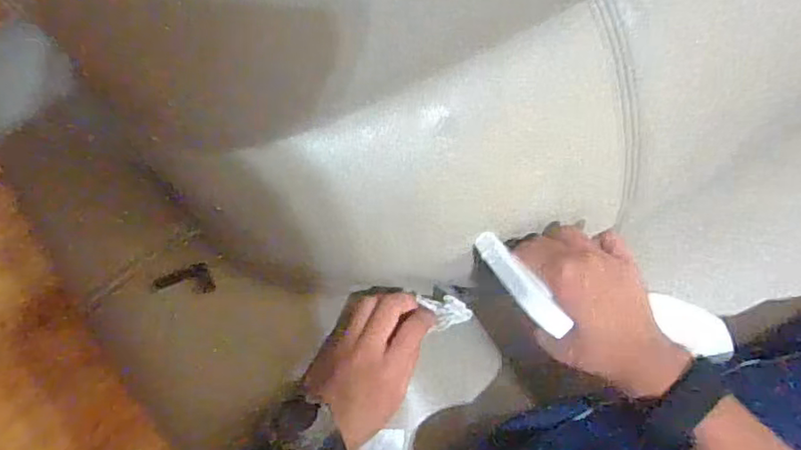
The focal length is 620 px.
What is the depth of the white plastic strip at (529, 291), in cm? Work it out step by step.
Opposite edges: (475, 239), (568, 333)
Actual size ≈ 9.3 cm
Size in pixels = √((568 − 475)² + (333 − 239)²) = 132 px
Depth = focal length × actual size ÷ size in pixels = 620 × 9.3 ÷ 132 = 43.7 cm
